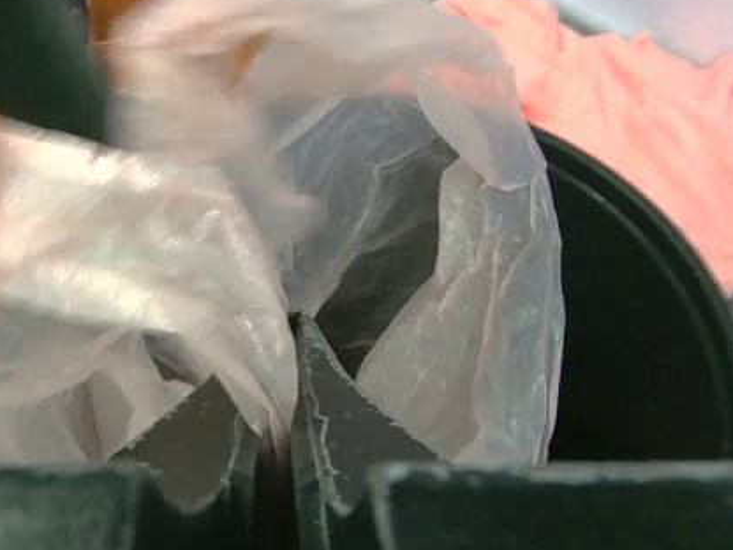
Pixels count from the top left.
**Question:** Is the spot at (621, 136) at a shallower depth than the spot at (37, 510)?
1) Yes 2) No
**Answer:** 2

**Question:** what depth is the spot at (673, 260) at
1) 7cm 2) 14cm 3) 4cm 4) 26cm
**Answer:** 4

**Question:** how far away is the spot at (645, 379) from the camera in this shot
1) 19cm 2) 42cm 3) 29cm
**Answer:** 3

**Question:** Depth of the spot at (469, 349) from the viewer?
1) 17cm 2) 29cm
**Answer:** 1

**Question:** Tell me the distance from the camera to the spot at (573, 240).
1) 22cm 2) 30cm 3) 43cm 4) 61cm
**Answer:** 2

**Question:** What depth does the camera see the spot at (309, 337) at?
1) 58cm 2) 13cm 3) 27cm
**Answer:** 2

